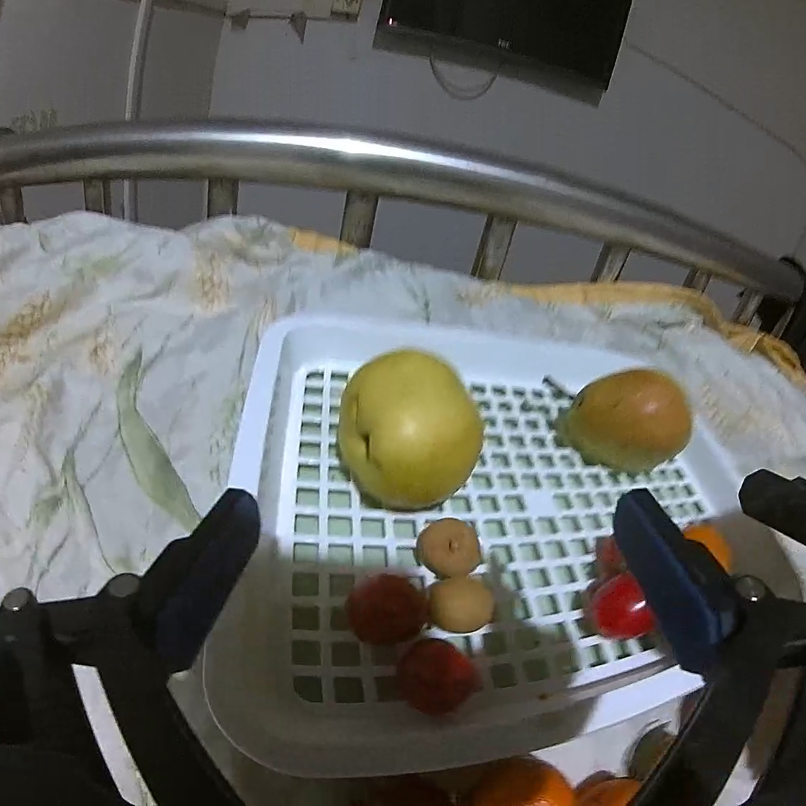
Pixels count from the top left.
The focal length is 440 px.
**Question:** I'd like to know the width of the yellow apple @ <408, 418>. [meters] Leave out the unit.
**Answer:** 0.064

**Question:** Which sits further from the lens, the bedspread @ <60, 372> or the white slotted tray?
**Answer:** bedspread

